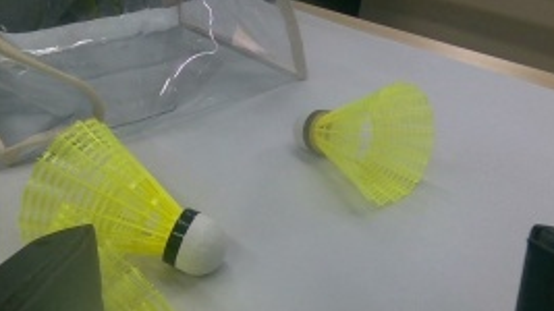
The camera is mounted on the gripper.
grip width for the yellow plastic shuttlecock at (372,133): 0.059 m
camera-to-yellow plastic shuttlecock at (372,133) distance: 0.267 m
estimated depth of the bag: 0.450 m
